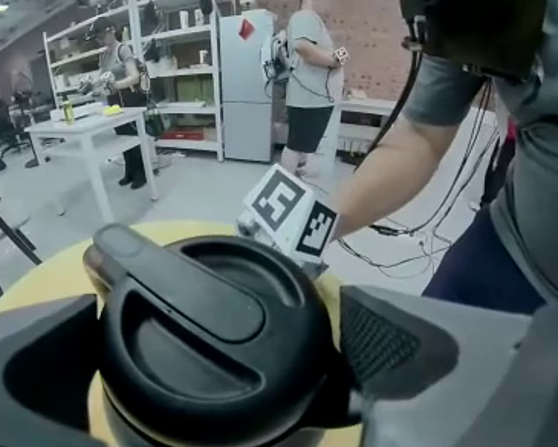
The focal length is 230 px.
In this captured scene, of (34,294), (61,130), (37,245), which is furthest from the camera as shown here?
(37,245)

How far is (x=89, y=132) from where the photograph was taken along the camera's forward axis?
0.977 metres

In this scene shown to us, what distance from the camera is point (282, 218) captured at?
0.238 m

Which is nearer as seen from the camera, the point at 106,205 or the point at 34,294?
the point at 34,294

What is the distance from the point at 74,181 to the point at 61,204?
582 millimetres

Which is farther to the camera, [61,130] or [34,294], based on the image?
[61,130]

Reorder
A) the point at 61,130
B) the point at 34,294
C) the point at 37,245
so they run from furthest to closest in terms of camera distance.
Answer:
the point at 37,245, the point at 61,130, the point at 34,294

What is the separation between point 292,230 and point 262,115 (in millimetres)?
2262

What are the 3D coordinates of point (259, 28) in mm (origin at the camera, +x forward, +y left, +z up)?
(1711, 98, 1810)

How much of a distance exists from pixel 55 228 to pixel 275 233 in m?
2.138

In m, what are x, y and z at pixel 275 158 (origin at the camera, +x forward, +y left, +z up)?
(2.607, 0.020, 0.743)

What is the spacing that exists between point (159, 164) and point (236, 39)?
1.722 metres

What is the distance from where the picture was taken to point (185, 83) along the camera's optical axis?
7.453 feet

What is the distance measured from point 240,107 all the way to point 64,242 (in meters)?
2.056

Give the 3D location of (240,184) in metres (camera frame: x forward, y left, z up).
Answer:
(2.345, 0.388, 0.401)

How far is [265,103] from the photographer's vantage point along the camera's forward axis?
211.9cm

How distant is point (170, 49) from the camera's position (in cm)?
213.5

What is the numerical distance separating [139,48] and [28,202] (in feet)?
7.339

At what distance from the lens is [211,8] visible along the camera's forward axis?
1606 millimetres

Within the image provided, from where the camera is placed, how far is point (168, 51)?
2.097 metres

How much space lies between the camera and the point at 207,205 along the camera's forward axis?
6.467 feet

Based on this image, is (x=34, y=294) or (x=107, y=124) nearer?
(x=34, y=294)

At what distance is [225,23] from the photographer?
169.6 centimetres
